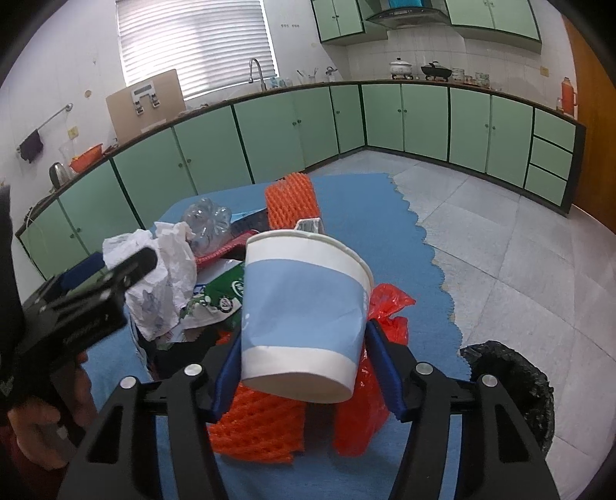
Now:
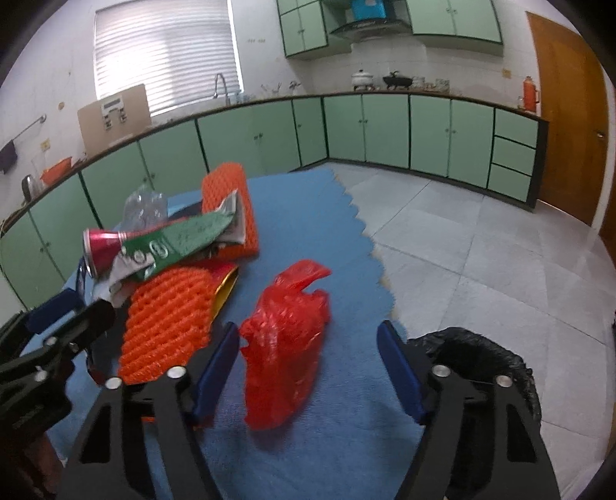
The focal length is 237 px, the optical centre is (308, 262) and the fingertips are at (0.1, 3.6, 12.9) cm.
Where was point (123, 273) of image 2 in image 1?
[206, 321]
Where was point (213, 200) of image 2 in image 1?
[282, 214]
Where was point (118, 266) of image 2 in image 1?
[199, 313]
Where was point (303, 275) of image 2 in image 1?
[389, 304]
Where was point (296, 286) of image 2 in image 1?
[382, 315]
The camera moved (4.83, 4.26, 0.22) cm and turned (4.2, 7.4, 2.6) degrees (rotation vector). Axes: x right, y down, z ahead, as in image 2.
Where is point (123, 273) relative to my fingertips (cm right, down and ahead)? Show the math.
In image 1: (206, 321)
Lens distortion: noticeable, but triangulation still works here
Without the rotation = (206, 321) rotated by (-4.2, -7.4, -2.6) degrees = (168, 350)
Disparity in y = 350 - 273 = 77 px
Pixels from centre = 350 - 262 = 88 px
Depth = (focal length * move down - pixels from centre * move ahead) / disparity = (237 * 4.26 - 88 * 0.22) / 77 = (1009.62 - 19.36) / 77 = 990.26 / 77 = 12.9 cm
Right of the camera ≈ -13.1 cm
Down from the camera ≈ 0.8 cm
Offset = (right, down, depth) - fingertips = (-13.1, 0.8, 12.9) - (0.1, 3.6, 12.9) = (-13.2, -2.8, 0.0) cm
Would closing now pinch that exact spot? no
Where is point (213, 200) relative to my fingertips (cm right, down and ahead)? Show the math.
In image 1: (282, 214)
Lens distortion: too large to triangulate
Depth by eye ≈ 25.9 cm
Right of the camera ≈ -11.3 cm
Down from the camera ≈ -7.4 cm
Offset = (right, down, depth) - fingertips = (-11.3, -7.4, 25.9) - (0.1, 3.6, 12.9) = (-11.4, -11.0, 13.0) cm
Would closing now pinch that exact spot? no
